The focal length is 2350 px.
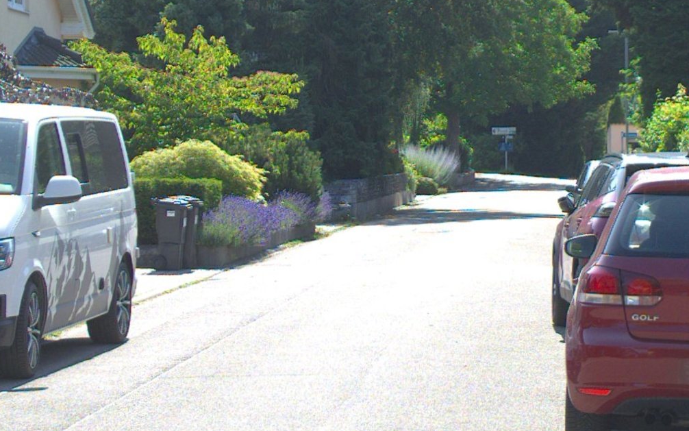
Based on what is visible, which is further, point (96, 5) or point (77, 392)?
point (96, 5)

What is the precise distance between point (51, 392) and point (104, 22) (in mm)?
31925

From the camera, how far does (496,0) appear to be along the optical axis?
62.9 meters

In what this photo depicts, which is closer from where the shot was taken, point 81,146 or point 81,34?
point 81,146

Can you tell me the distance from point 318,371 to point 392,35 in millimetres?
41073

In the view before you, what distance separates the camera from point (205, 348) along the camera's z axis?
1869cm

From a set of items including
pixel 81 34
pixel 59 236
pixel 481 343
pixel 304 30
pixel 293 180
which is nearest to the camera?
pixel 59 236

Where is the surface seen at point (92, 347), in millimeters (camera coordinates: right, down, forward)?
(-2018, 1046, 18772)

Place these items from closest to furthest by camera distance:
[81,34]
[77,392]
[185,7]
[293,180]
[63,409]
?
[63,409], [77,392], [293,180], [81,34], [185,7]

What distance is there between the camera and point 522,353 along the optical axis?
17865 millimetres

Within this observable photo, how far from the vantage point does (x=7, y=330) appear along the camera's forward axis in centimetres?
1581

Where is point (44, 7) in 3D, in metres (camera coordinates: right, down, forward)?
(-5.54, -3.82, 43.24)

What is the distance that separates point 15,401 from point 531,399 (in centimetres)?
327

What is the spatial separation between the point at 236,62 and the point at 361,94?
14.1 metres

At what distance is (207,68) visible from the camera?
145 feet

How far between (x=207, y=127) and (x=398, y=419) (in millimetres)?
30621

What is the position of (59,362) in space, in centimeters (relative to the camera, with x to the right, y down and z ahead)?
(-210, 108, 1730)

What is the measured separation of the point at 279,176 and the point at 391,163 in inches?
790

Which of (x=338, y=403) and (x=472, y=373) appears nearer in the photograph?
(x=338, y=403)

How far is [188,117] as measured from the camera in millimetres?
44140

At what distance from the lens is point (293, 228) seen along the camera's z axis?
124ft

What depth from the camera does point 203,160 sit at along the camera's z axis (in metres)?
36.4

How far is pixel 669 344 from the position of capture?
11.3 meters
